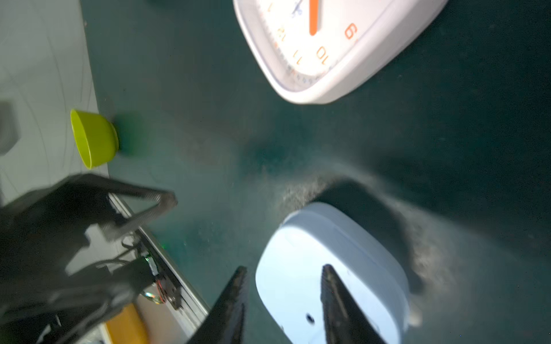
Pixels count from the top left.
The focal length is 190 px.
Prompt: If I'm looking through this camera, how far away is pixel 462,277? Reply in plain English.
Response: Seen from the camera, pixel 462,277 lies at a depth of 4.2 in.

Prompt: What distance is pixel 356,250 from the camera at? Reply in plain English.
Response: In camera coordinates, pixel 356,250 has a depth of 4.5 in.

Prompt: how far away is pixel 144,166 from the camera in this shot
Reply in plain English.
Response: The camera is separated from pixel 144,166 by 14.2 in.

